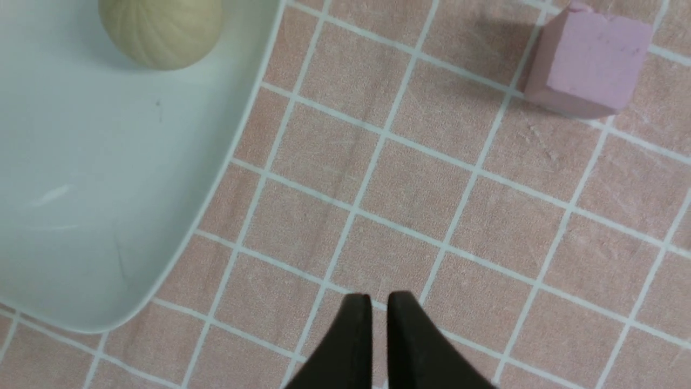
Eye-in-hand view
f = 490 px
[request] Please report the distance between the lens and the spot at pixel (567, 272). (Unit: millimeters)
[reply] 240 mm
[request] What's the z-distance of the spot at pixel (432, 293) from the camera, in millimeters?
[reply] 245 mm
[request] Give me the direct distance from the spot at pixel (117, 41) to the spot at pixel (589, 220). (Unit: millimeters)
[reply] 229 mm
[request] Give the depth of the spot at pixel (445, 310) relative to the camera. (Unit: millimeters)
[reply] 245 mm
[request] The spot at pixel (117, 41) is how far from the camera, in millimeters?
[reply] 207 mm
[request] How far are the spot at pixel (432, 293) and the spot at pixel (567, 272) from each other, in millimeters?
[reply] 66 mm
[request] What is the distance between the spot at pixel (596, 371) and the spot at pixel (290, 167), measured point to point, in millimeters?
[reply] 182 mm
